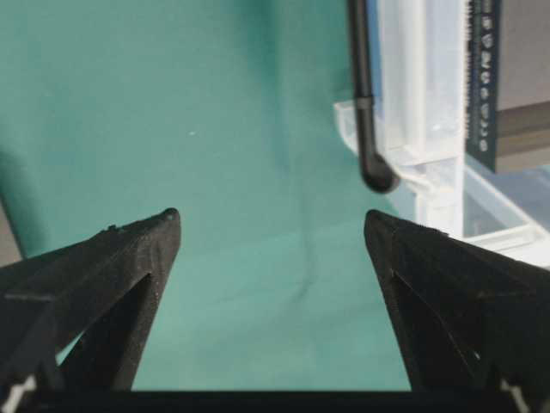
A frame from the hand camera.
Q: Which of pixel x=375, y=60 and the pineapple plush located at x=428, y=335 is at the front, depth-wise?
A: pineapple plush not found
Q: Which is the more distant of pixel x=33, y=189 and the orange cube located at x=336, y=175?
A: not in this picture
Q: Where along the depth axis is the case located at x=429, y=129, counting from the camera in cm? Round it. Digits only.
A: 20
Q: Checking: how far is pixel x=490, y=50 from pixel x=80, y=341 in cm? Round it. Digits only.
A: 21
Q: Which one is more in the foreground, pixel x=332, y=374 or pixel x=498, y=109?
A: pixel x=498, y=109
